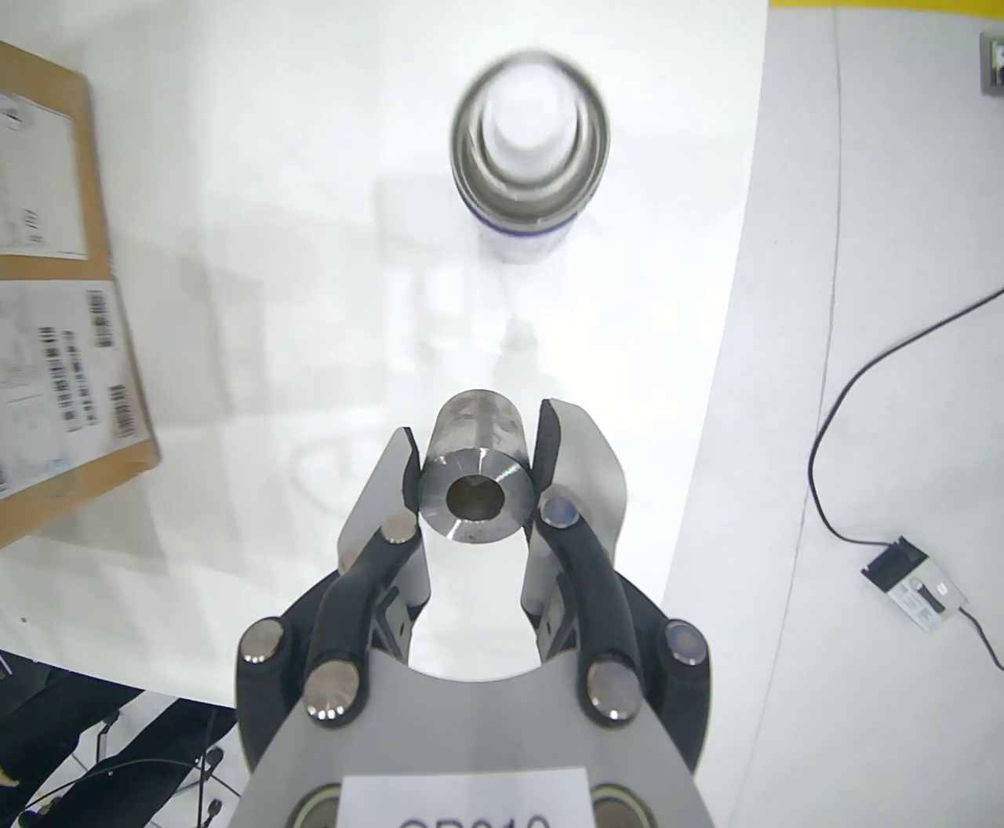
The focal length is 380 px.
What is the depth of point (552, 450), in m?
0.099
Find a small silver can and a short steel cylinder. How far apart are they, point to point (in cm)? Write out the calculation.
Small silver can: pixel (529, 184), depth ≈ 9.9 cm
Short steel cylinder: pixel (474, 495), depth ≈ 11.2 cm
Offset in the image plane ≈ 8.7 cm
Depth offset = 11.2 - 9.9 = 1.3 cm
Total distance = √(offset in the image plane² + depth offset²) = √(8.7² + 1.3²) = 8.8 cm
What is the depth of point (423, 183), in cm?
19.2
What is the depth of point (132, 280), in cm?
22.3
